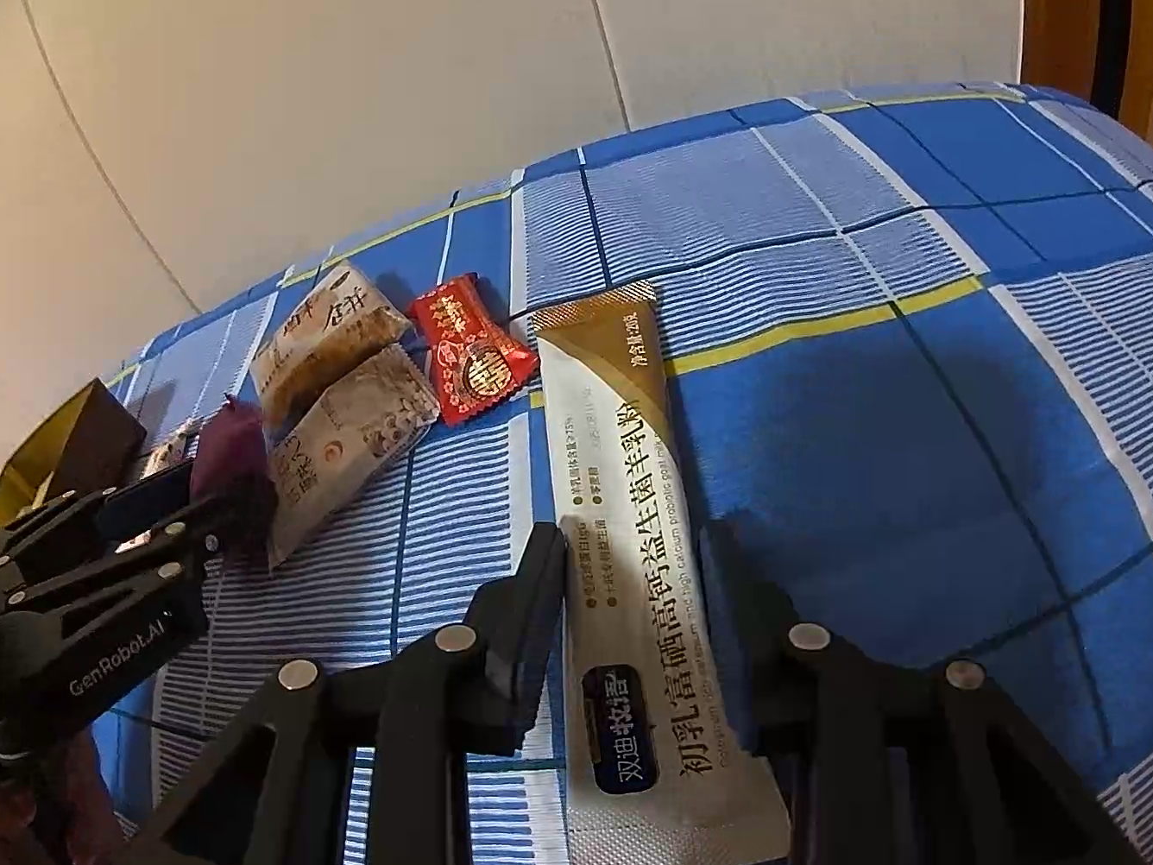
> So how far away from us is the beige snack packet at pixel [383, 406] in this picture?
0.173 m or so.
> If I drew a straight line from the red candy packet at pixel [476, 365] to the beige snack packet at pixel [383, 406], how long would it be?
I'd say 0.038 m.
